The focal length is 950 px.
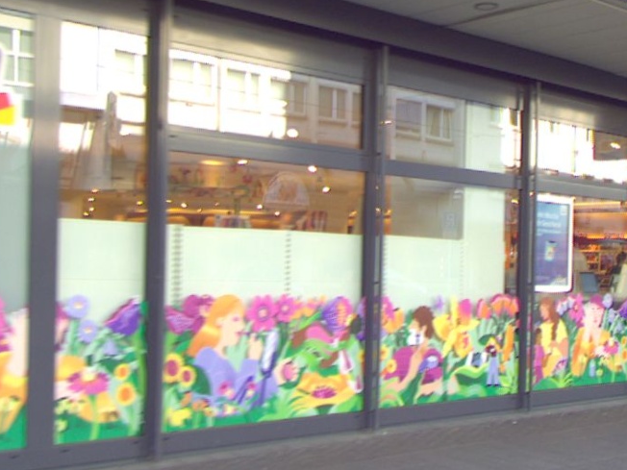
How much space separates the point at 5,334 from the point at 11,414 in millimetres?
487

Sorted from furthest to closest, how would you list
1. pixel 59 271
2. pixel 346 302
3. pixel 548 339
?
pixel 548 339
pixel 346 302
pixel 59 271

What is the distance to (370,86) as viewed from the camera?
26.2 feet

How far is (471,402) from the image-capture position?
8832 millimetres

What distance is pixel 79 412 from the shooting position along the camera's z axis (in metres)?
6.29

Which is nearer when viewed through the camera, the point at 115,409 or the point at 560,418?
the point at 115,409

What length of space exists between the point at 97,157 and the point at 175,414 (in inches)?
176

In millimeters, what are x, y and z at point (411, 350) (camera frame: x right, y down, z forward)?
(856, 983, 8363)

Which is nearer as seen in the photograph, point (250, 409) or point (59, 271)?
point (59, 271)

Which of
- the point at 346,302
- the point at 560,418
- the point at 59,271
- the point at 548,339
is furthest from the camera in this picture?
the point at 548,339

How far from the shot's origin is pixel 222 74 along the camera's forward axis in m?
8.36

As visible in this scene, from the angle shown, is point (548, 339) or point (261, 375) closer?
point (261, 375)

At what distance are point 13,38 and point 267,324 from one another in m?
2.72

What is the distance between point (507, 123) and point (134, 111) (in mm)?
4260

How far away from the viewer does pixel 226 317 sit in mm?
7109

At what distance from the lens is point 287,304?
7452 millimetres

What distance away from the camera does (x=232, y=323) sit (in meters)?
7.13

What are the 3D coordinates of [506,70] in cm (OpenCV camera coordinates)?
(184, -151, 920)

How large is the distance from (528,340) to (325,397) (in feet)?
8.57

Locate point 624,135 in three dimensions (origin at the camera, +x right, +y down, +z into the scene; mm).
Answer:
(3870, -1195, 11936)

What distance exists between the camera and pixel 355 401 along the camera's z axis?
26.0 ft

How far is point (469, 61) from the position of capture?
29.2 ft

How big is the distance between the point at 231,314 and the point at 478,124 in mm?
3317
